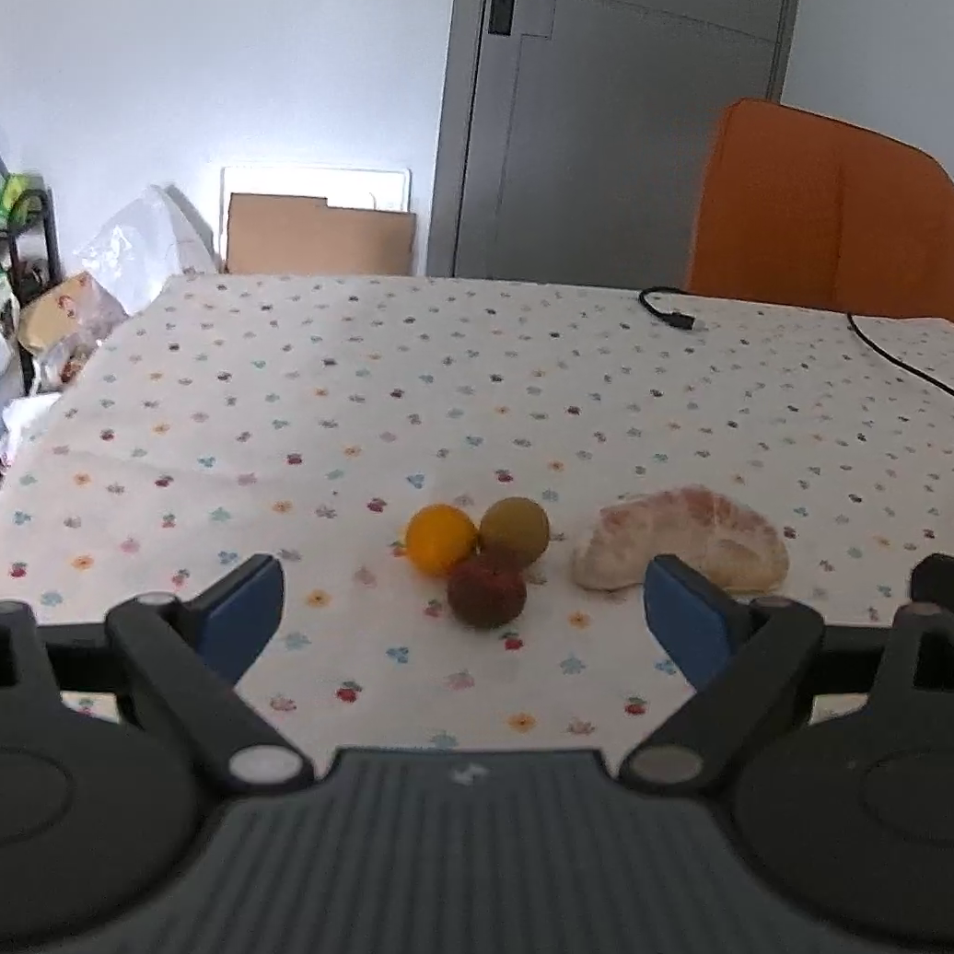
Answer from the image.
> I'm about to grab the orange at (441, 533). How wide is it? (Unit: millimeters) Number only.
25
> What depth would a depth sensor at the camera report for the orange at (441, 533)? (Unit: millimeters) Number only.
230
